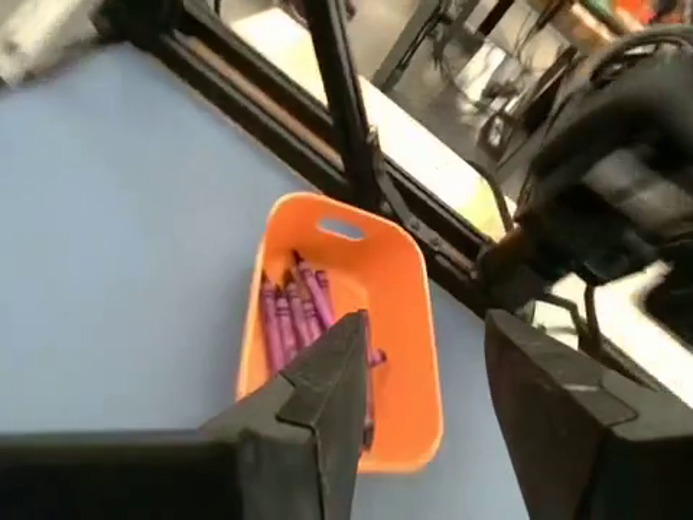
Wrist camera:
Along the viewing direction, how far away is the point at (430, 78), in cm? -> 246.6 cm
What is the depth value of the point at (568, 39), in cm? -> 139.1 cm
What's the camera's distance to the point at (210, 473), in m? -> 0.036 m
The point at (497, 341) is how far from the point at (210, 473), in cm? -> 7.0 cm
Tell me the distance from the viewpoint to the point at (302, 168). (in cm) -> 39.4 cm
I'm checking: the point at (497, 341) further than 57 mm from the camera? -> yes
